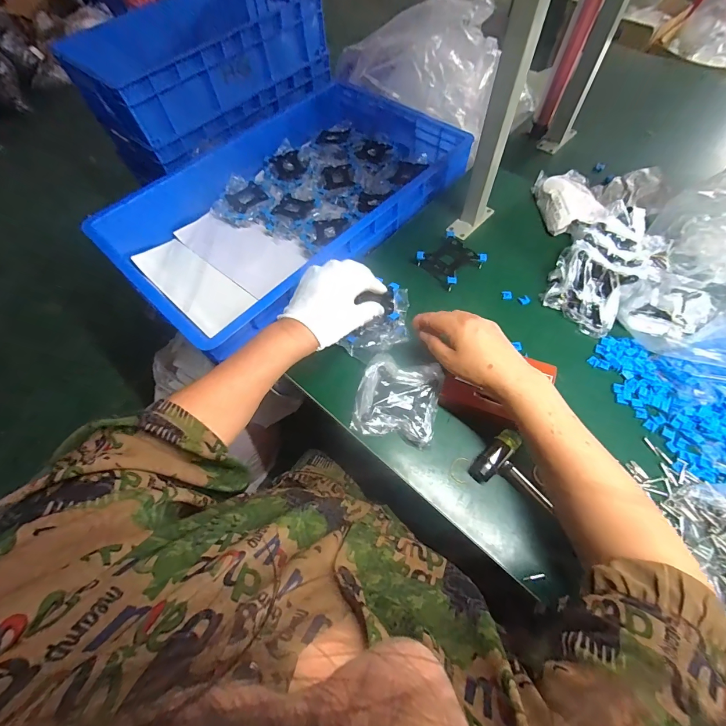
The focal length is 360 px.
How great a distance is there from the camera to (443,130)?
0.716 metres

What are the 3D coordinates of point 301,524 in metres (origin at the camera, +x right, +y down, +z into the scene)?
(-0.053, 0.138, 0.303)

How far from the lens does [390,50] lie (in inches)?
32.97

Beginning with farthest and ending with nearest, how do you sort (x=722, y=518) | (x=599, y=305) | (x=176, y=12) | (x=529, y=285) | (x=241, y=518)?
(x=176, y=12), (x=529, y=285), (x=599, y=305), (x=722, y=518), (x=241, y=518)

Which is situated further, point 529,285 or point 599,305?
point 529,285

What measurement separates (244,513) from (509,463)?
1.041 feet

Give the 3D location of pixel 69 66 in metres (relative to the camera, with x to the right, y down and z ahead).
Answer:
(-0.773, -0.781, 0.936)

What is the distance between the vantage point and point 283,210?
727 mm

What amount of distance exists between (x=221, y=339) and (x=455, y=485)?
375 millimetres

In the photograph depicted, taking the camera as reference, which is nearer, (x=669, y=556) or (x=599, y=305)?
(x=669, y=556)

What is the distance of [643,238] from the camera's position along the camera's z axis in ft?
1.765

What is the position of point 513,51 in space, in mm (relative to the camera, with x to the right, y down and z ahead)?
(182, -378, 432)

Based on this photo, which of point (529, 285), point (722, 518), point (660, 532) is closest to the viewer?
point (660, 532)

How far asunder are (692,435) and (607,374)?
119mm

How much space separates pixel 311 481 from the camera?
21.41 inches

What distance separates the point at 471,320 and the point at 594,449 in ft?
0.592

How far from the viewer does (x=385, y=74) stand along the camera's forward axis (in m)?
0.785

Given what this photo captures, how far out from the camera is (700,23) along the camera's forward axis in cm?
169.2

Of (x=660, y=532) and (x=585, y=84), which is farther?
(x=585, y=84)

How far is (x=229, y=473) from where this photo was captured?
397mm

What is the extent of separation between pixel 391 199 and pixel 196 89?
68.4 cm

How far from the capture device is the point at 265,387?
0.423 meters

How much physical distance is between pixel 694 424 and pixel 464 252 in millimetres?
396
